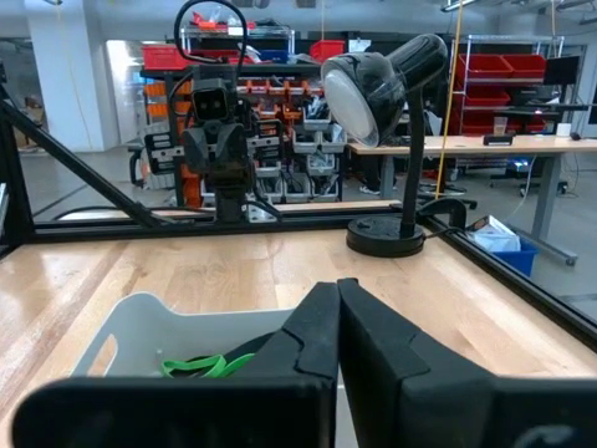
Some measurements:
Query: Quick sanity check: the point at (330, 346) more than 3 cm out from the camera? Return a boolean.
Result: True
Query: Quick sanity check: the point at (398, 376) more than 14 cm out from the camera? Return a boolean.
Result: False
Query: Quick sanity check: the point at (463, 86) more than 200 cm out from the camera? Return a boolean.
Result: True
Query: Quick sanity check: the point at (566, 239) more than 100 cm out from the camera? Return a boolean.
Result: True
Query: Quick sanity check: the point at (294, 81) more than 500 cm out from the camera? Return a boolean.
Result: False
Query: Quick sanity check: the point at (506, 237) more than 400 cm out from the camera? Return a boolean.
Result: False
